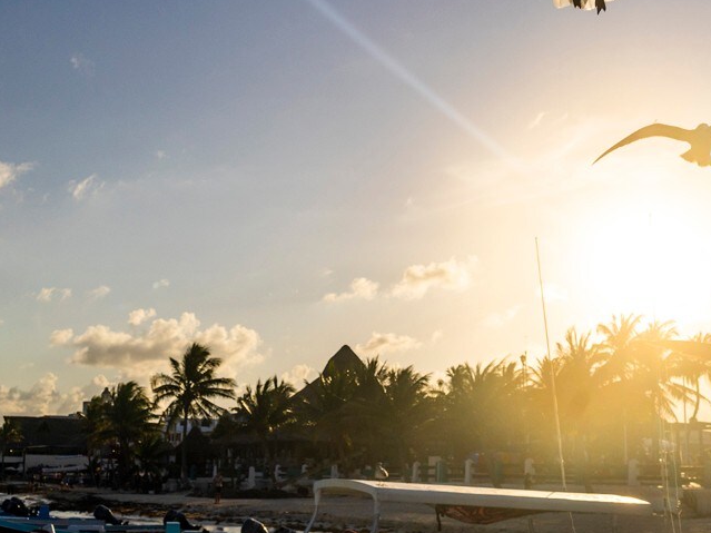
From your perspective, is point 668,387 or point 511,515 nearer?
point 511,515

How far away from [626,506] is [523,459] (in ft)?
135

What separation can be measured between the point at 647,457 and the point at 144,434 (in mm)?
50290

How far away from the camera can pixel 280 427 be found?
65926 millimetres

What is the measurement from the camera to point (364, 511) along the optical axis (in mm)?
42662

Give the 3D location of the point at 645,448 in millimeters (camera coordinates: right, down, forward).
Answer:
(15236, 9555, 45326)

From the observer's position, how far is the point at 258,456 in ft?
241

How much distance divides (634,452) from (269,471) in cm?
3065

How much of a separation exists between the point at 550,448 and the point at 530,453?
143 cm

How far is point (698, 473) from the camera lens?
34593mm

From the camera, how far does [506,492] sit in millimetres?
9028

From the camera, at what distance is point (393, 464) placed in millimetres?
55884

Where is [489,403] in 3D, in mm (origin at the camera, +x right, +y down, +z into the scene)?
(8056, 8200, 52382)

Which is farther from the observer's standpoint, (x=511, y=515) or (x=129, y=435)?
(x=129, y=435)

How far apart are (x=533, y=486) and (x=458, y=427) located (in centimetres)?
1591

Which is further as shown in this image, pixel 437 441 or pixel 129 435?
pixel 129 435

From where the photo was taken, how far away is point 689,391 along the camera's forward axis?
154ft

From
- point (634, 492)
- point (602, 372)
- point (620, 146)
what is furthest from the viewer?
point (602, 372)

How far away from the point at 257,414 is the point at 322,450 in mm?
6231

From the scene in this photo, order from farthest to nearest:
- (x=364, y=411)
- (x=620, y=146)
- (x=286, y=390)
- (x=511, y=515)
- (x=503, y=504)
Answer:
(x=286, y=390) → (x=364, y=411) → (x=511, y=515) → (x=503, y=504) → (x=620, y=146)

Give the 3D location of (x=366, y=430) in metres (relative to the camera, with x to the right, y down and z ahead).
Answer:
(0.75, 10.03, 54.17)

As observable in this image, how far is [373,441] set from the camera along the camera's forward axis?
2145 inches

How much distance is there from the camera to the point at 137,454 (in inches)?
2974
